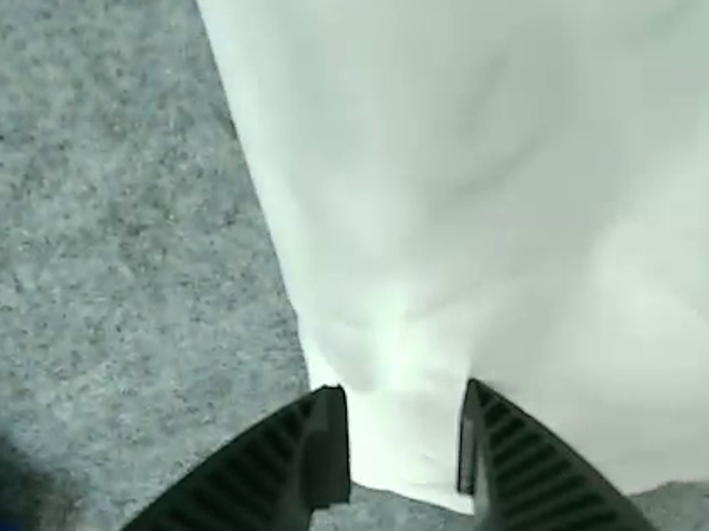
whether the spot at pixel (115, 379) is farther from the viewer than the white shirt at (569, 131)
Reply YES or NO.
YES
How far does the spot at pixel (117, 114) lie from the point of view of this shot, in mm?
144 mm
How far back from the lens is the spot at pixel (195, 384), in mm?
182 mm
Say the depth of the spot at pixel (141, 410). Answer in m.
0.187 m
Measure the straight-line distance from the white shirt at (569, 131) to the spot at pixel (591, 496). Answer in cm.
6.2 cm
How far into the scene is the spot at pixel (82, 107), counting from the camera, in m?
0.143 m
